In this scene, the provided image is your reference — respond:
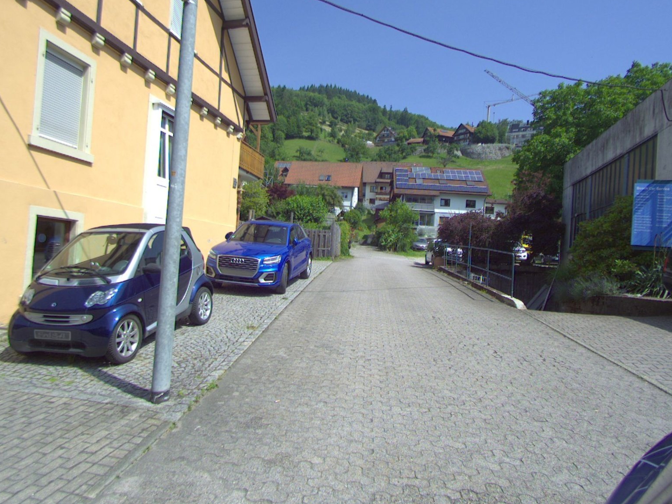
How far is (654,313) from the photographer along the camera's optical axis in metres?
9.19

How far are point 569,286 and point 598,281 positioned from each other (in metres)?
1.00

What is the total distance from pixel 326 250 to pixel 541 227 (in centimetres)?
910

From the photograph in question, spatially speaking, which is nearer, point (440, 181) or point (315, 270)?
point (315, 270)

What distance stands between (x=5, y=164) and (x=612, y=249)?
42.5 feet

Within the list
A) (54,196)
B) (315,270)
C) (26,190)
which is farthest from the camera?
(315,270)

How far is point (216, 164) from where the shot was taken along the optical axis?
40.2 ft

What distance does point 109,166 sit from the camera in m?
8.11

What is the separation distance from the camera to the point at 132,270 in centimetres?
497

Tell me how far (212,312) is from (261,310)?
1049 mm

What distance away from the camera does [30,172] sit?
21.2 ft

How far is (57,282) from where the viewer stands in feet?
16.0

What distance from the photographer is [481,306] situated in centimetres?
887

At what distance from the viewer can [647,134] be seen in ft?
41.0

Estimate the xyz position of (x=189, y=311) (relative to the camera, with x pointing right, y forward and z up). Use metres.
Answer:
(-2.15, 6.21, -0.83)

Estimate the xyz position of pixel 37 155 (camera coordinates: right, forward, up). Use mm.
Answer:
(-4762, 6565, 1478)

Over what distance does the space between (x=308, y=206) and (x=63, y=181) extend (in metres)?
23.6

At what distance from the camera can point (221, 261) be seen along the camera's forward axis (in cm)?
899

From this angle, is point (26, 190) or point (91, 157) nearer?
point (26, 190)

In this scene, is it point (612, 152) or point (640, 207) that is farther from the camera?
point (612, 152)

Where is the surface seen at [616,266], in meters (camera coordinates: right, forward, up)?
(6.73, 10.94, -0.34)

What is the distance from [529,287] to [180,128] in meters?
19.5

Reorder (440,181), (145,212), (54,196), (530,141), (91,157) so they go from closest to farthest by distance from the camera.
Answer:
(54,196) → (91,157) → (145,212) → (530,141) → (440,181)
